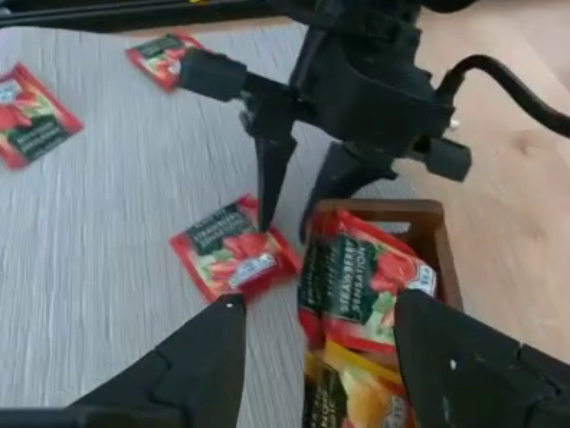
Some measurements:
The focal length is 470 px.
Prompt: please estimate depth for point <16, 91>
(A) 40.1 centimeters (B) 19.0 centimeters (C) 9.0 centimeters
Response: A

Prompt: Next: point <544, 87> or point <478, 340>, which is closer to the camera?
(A) point <478, 340> (B) point <544, 87>
Response: A

Prompt: From where the camera stands, is point <0, 77> or point <351, 265> closer?
(A) point <0, 77> (B) point <351, 265>
Response: B

Prompt: Estimate the distance from the camera to point <69, 130>.
(A) 70.2 centimeters (B) 20.3 centimeters (C) 37.7 centimeters (D) 10.9 centimeters
Response: C

Prompt: Depth to point <383, 113>, please.
(A) 21.8 centimeters (B) 14.9 centimeters
Response: A

Prompt: What distance separates point <69, 130> from point <351, 265>?
(A) 122.6 centimeters (B) 256.4 centimeters (C) 28.0 centimeters (D) 58.6 centimeters
Response: C

